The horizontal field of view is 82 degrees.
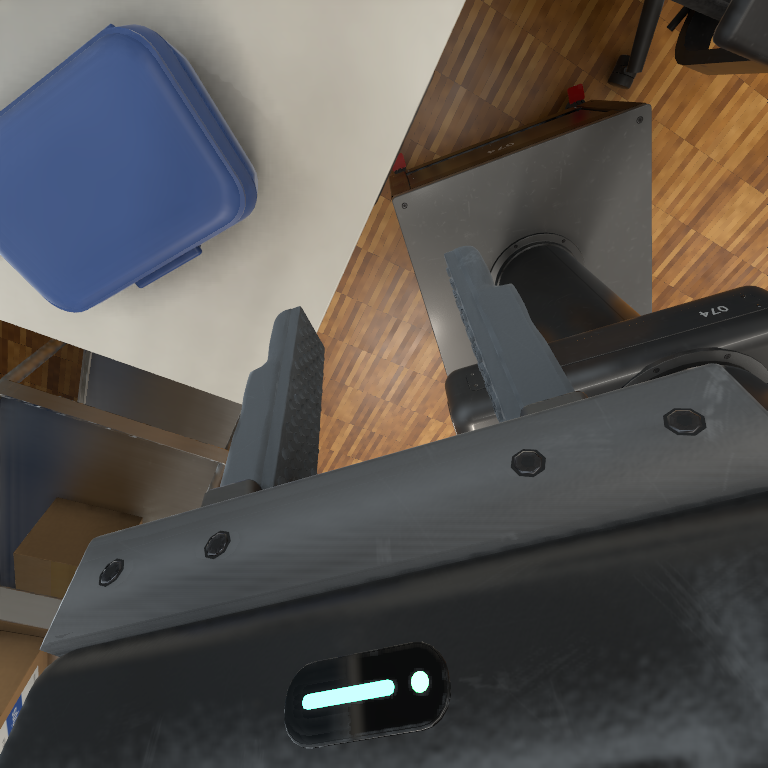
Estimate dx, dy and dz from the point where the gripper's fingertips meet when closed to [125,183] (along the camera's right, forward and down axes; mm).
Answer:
(-188, 169, -119)

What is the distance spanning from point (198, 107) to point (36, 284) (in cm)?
20.1

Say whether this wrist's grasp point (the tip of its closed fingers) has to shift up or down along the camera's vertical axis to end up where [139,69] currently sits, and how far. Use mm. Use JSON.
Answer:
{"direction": "up", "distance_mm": 175}

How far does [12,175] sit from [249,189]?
0.165 m

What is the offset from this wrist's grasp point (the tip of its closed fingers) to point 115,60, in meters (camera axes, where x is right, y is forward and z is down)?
(-0.170, 0.129, -0.179)

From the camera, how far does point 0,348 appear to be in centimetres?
131.5

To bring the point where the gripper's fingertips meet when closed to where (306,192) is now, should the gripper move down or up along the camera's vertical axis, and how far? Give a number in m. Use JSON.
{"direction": "up", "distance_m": 0.145}

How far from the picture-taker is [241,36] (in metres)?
0.333

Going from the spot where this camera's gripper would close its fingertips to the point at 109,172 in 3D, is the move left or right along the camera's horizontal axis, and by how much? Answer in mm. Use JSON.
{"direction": "left", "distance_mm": 197}

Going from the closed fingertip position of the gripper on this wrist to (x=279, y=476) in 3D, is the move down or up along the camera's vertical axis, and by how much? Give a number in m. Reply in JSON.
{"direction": "down", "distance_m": 0.049}

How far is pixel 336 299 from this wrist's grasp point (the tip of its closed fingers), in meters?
1.118

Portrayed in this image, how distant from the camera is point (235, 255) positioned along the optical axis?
42.6cm

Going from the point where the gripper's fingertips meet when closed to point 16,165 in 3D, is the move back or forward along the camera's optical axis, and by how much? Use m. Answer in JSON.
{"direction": "forward", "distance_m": 0.161}

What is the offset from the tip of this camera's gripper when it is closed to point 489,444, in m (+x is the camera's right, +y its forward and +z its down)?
(0.017, -0.086, 0.037)

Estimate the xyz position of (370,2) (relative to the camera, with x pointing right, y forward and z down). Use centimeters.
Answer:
(-1.0, 32.3, -28.1)

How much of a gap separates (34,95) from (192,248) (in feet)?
0.426

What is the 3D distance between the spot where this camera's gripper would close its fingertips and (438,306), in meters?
0.803

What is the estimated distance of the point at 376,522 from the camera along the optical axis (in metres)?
0.064

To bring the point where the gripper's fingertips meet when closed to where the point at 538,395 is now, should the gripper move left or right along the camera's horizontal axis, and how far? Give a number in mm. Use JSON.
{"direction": "right", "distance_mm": 31}

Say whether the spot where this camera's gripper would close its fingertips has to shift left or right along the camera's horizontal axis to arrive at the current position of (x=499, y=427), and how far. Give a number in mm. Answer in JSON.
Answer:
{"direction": "right", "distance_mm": 19}
